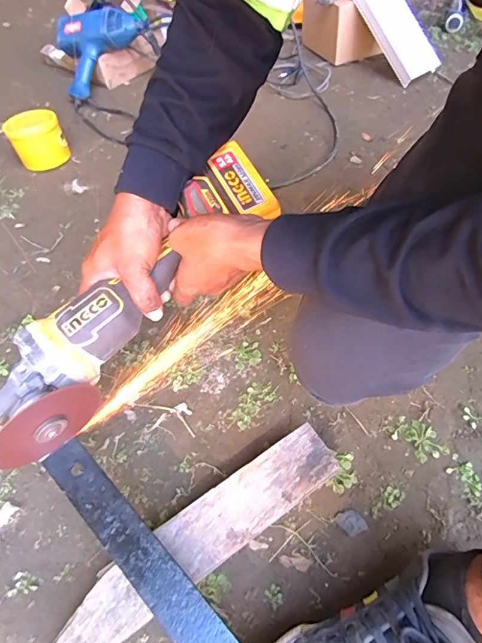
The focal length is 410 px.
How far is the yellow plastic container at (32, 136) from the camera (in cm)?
94.5
